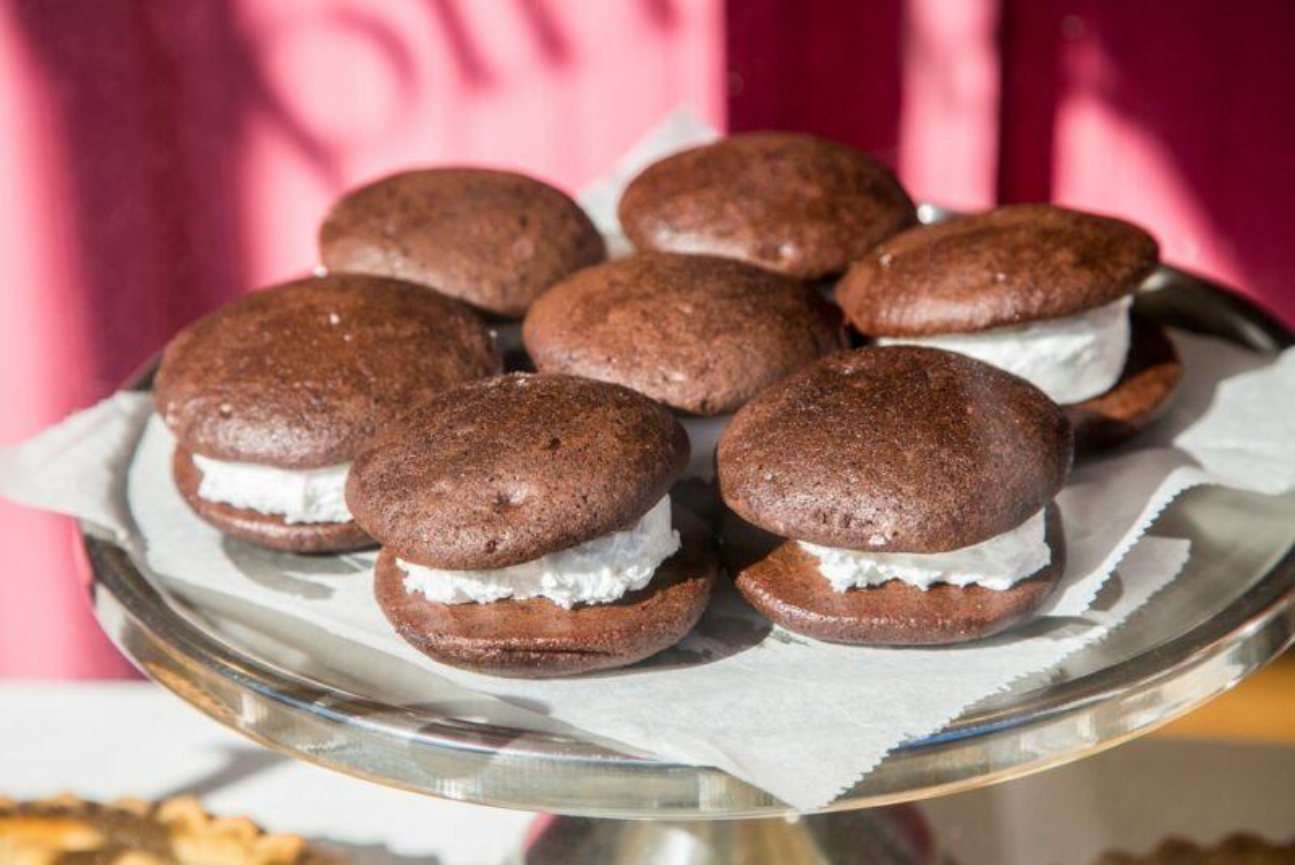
Q: Quick check: width of the whoopie pie at pixel 534,528?
(A) 48 mm
(B) 27 mm
(C) 156 mm
(D) 87 mm
A: (D)
Q: How long is the chocolate cookie bottom at pixel 556,626 in actual size?
(A) 38 mm
(B) 71 mm
A: (B)
Q: What's the range from the camera to the chocolate cookie bottom at pixel 556,626?
(A) 920 mm
(B) 562 mm
(C) 343 mm
A: (B)
